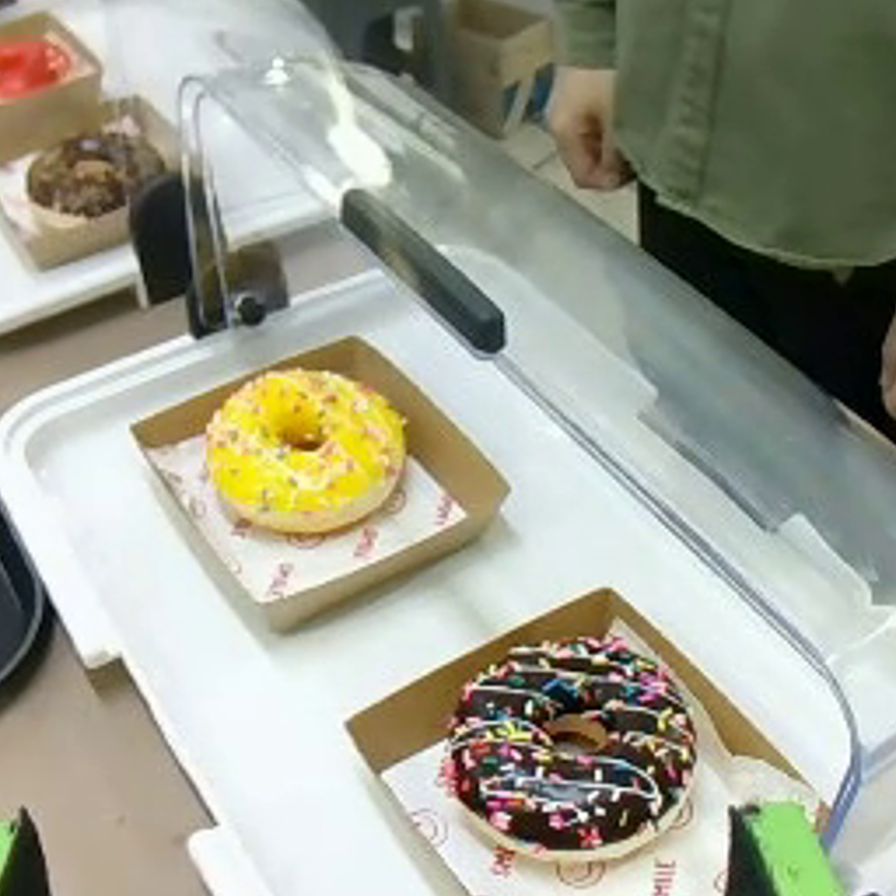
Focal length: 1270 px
| the chocolate donut at <572, 747>_width | 9.2 cm |
| which nearer the shallow square brown cardboard holder at <446, 449> vs the chocolate donut at <572, 747> | The chocolate donut |
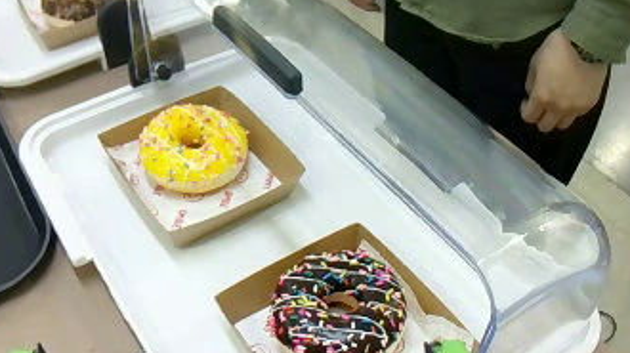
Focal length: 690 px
| the yellow donut at <193, 145>_width | 9.1 cm |
| which nearer the multicoloured-sprinkle donut at <338, 317> vs the shallow square brown cardboard holder at <270, 147> | The multicoloured-sprinkle donut |
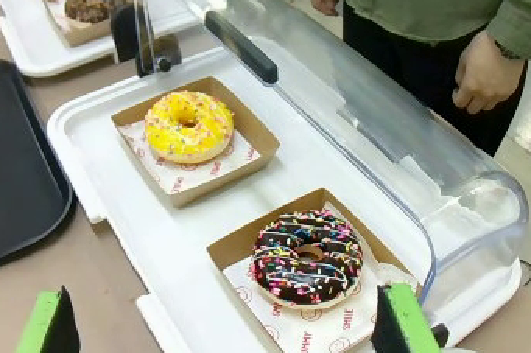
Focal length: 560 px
| the multicoloured-sprinkle donut at <307, 262>_width | 9.2 cm |
| which nearer the multicoloured-sprinkle donut at <307, 262> vs the shallow square brown cardboard holder at <251, 126> | The multicoloured-sprinkle donut |
